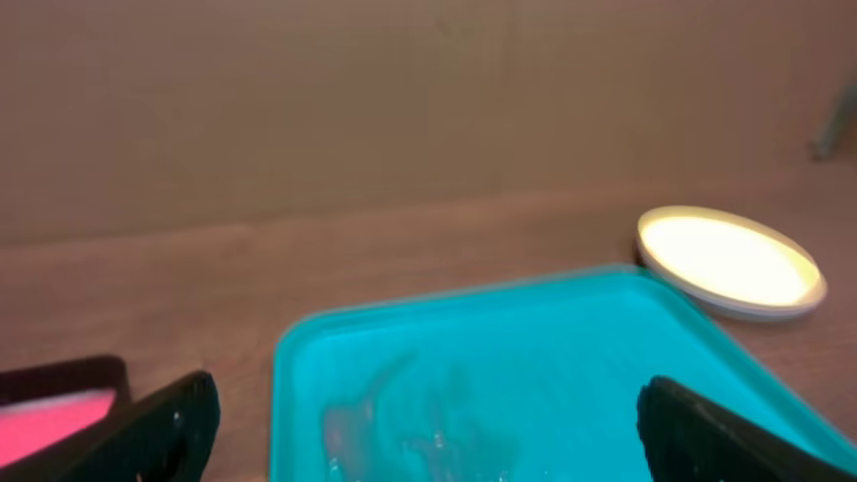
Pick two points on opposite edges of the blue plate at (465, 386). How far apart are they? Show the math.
True size ≈ 42.3 cm
Opposite edges: (275, 378), (765, 371)
Apparent size = √((765 − 275)² + (378 − 371)²) = 490 px
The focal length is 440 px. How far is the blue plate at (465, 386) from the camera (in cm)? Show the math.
Distance from the camera = focal length × true size ÷ apparent size = 440 × 42.3 ÷ 490 = 38.0 cm
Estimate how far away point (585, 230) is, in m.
0.601
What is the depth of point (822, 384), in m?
0.384
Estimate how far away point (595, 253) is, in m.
0.553
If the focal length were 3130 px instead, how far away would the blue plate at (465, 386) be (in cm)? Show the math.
Distance from the camera = focal length × true size ÷ apparent size = 3130 × 42.3 ÷ 490 = 270.2 cm
